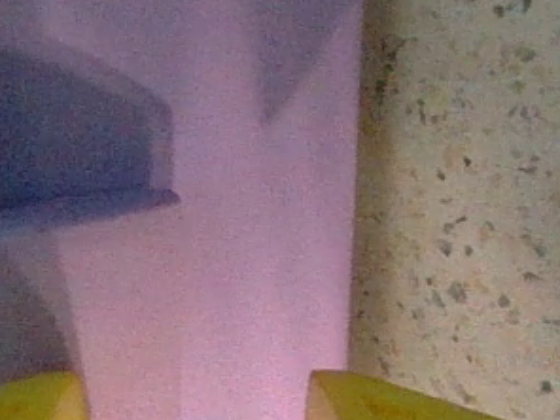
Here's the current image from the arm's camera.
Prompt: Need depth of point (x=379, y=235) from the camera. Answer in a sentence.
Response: The photo places point (x=379, y=235) at a depth of 13.7 centimetres.

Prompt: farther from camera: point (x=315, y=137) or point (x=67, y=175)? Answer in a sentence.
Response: Between point (x=315, y=137) and point (x=67, y=175), the greater distance from the camera belongs to point (x=315, y=137).

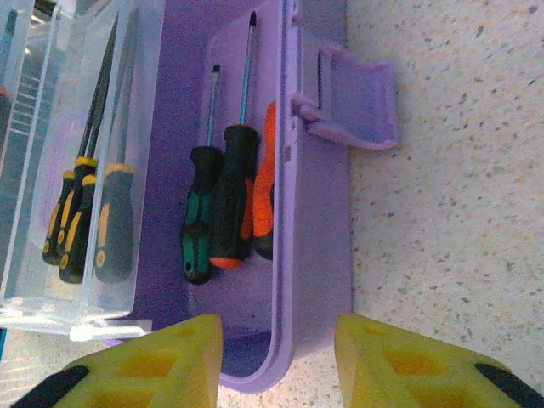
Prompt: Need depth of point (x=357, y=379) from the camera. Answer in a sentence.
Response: The photo places point (x=357, y=379) at a depth of 7.1 centimetres.

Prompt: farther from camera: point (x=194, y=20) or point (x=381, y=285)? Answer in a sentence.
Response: Between point (x=194, y=20) and point (x=381, y=285), the greater distance from the camera belongs to point (x=194, y=20).

